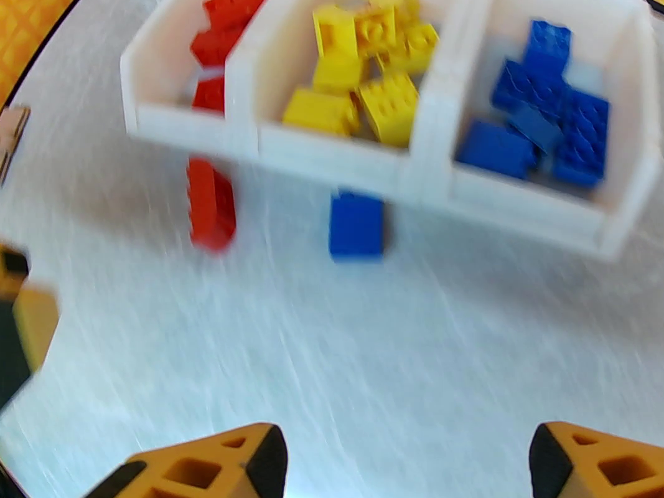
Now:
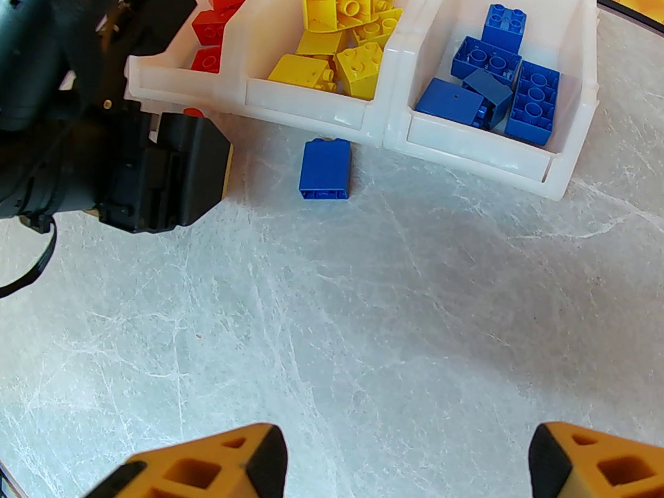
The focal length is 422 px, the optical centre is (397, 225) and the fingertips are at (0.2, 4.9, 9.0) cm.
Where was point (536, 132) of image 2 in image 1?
[588, 179]
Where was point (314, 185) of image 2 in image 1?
[346, 248]
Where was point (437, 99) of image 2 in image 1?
[481, 148]
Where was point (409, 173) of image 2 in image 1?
[449, 229]
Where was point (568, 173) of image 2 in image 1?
[625, 233]
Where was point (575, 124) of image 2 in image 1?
[636, 180]
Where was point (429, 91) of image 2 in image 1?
[471, 137]
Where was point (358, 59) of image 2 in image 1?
[386, 98]
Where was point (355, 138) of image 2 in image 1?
[389, 194]
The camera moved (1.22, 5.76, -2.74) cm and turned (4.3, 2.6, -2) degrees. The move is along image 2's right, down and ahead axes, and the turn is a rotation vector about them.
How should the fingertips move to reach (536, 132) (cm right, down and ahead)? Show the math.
Same point in image 1: (588, 179)
Lens distortion: small
Without the rotation = (588, 179) rotated by (-4.3, -2.6, 2) degrees = (565, 218)
Shift in y = 218 - 132 = 86 px
Pixels from centre = 218 - 225 = -7 px
Depth = (focal length · move down - pixels from centre · move ahead) / shift = (422 · 5.76 - (-7) · (-2.74)) / 86 = (2430.72 - 19.18) / 86 = 2411.54 / 86 = 28.0 cm
Right of the camera ≈ 9.8 cm
Down from the camera ≈ -6.6 cm
Offset = (right, down, depth) - fingertips = (9.8, -6.6, 28.0) - (0.2, 4.9, 9.0) = (9.6, -11.5, 19.0) cm
Would the fingertips close on that exact spot? no
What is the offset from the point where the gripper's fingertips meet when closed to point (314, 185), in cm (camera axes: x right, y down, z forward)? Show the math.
Same point in image 1: (346, 248)
Lens distortion: small
Without the rotation = (346, 248) rotated by (-4.3, -2.6, 2) degrees = (325, 278)
Shift in y = 278 - 185 = 93 px
Pixels from centre = 278 - 225 = 53 px
Depth = (focal length · move down - pixels from centre · move ahead) / shift = (422 · 5.76 - 53 · (-2.74)) / 93 = (2430.72 - (-145.22)) / 93 = 2575.94 / 93 = 27.7 cm
Right of the camera = (x - centre x) · depth / focal length = (314 - 397) · 27.7 / 422 = -5.4 cm
Down from the camera = (y - centre y) · depth / focal length = (185 - 225) · 27.7 / 422 = -2.6 cm
Offset = (right, down, depth) - fingertips = (-5.4, -2.6, 27.7) - (0.2, 4.9, 9.0) = (-5.6, -7.5, 18.7) cm
Would the fingertips close on that exact spot? no
